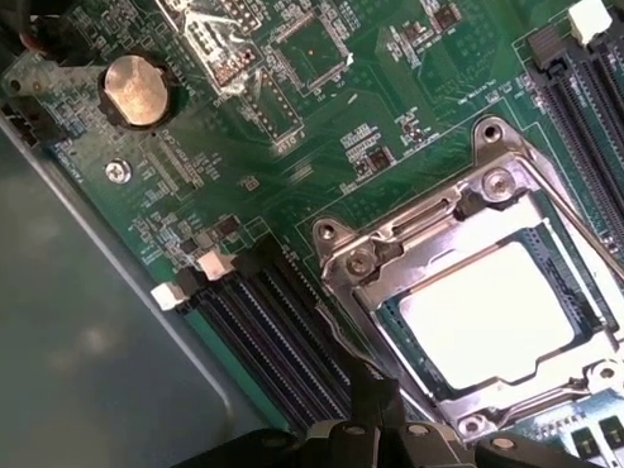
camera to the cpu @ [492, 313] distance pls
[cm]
14.6 centimeters
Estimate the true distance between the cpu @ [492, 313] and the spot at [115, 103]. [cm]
12.8 centimeters
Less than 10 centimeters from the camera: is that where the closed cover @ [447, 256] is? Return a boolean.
false
